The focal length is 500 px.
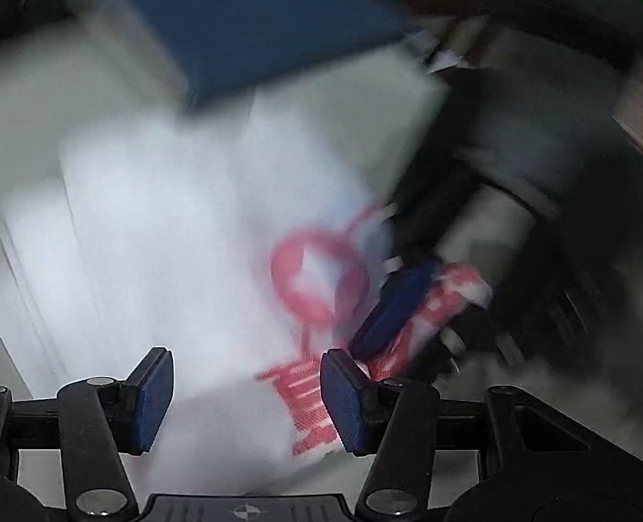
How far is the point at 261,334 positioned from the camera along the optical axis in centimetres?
27.2

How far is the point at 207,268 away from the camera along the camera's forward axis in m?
0.282

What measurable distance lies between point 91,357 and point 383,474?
0.229m

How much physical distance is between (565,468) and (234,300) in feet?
0.749

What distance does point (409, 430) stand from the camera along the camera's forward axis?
0.280 feet

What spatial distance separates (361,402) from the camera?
10.6cm

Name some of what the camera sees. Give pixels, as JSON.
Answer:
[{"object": "white shopping bag", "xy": [180, 233]}, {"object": "blue book", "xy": [247, 7]}]

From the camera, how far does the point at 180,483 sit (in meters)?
0.219

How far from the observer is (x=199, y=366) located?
0.828ft

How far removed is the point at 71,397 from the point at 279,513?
0.053 metres

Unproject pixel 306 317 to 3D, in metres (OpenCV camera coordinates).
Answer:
(-0.008, 0.033, 0.283)

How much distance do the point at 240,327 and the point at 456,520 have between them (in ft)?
0.724

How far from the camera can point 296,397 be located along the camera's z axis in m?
0.258

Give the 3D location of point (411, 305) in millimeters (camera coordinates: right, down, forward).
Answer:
(39, 19, 212)

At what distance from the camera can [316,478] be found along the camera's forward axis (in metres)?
0.242
